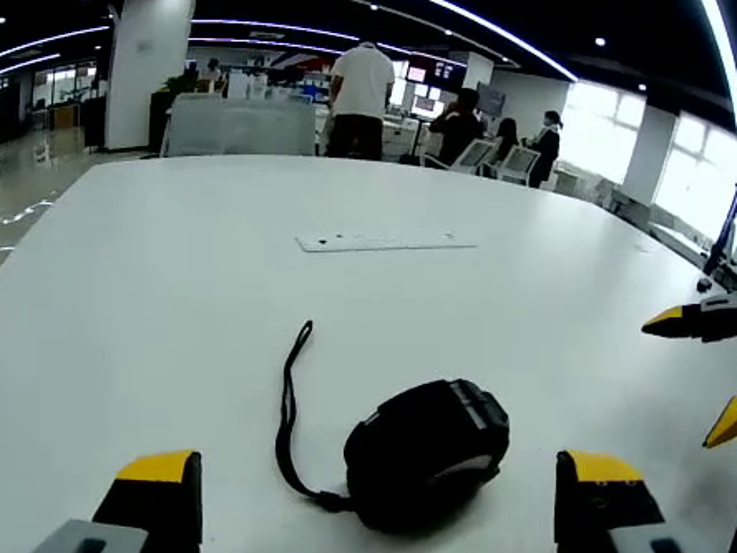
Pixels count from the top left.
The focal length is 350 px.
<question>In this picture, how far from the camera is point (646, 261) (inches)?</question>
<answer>Somewhere near 35.6 in.</answer>
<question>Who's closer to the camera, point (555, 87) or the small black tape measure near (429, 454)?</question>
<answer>The small black tape measure near (429, 454) is the nearer one.</answer>
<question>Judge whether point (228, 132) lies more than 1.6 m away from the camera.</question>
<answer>No</answer>
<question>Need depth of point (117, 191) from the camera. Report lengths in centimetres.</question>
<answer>About 53.9 cm from the camera.</answer>
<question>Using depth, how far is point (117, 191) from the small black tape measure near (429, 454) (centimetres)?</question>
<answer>69.9 cm</answer>
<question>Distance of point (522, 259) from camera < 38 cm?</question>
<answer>No</answer>
